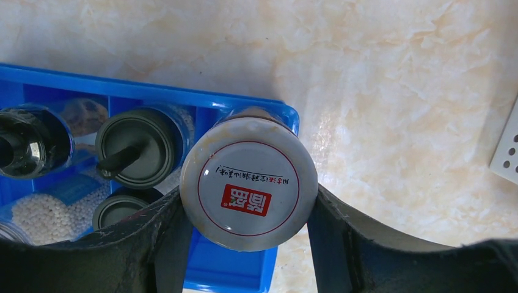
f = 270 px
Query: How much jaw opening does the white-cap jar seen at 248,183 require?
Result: Approximately 0.060 m.
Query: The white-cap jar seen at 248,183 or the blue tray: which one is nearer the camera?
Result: The white-cap jar.
